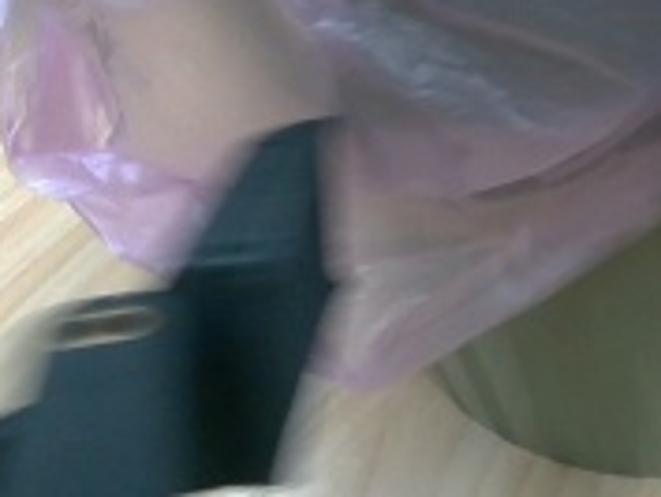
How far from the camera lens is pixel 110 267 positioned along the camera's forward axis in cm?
32.4

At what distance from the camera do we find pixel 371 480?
23.9cm

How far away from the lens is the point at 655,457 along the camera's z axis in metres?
0.202

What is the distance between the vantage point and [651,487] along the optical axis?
212 millimetres

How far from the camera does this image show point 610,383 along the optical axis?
175mm

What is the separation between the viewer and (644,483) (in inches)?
8.41

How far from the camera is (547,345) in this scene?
0.171 meters

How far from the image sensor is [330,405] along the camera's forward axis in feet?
0.846

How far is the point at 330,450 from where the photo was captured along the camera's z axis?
24.9 centimetres
